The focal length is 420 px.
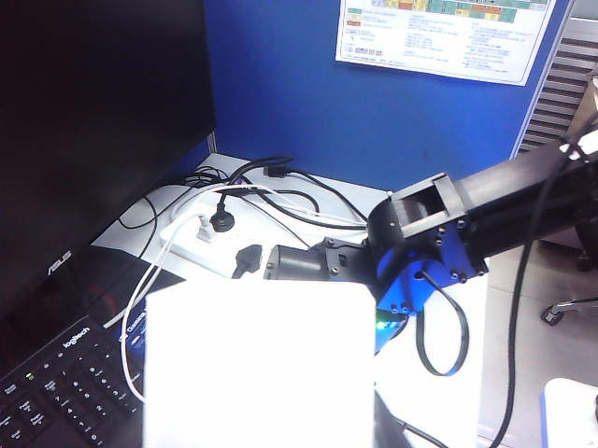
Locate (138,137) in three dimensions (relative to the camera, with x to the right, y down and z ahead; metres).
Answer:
(-0.189, -0.099, 0.479)

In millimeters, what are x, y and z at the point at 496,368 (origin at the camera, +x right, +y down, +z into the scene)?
(600, 453, 1349)

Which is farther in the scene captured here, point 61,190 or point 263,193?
point 263,193

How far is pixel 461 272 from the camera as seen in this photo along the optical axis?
288 millimetres

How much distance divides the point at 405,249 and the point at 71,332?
38.6 cm

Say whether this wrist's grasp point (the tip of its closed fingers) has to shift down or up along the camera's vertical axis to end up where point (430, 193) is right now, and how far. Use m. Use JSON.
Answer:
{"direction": "up", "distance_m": 0.060}

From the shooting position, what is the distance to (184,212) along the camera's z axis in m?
0.644

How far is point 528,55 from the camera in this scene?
626mm

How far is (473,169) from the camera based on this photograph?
30.09 inches

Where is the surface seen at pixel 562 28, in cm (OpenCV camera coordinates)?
(35.8, -27.5, 59.3)

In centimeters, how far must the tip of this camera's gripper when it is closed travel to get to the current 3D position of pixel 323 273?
20.4

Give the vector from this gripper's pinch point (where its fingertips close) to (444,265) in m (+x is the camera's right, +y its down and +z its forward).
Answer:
(0.100, -0.011, 0.187)

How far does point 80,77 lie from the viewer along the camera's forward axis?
381mm

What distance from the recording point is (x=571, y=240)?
1.819 metres

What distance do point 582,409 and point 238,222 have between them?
1.660 ft

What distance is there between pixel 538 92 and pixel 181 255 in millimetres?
590

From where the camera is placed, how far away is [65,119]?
1.237ft

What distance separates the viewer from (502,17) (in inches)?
23.90

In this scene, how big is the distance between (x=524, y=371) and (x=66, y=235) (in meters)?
1.394

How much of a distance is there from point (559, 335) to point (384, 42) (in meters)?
1.281

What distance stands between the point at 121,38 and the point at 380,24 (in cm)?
40.9

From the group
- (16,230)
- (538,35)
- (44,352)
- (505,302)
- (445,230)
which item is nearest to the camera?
(445,230)

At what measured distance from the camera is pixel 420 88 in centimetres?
70.8

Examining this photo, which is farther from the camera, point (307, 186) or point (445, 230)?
point (307, 186)

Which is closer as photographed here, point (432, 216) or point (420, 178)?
point (432, 216)

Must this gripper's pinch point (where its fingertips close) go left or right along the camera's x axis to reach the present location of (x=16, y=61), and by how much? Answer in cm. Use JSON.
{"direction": "left", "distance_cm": 20.9}

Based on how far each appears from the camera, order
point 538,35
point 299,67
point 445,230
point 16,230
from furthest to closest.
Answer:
point 299,67, point 538,35, point 16,230, point 445,230
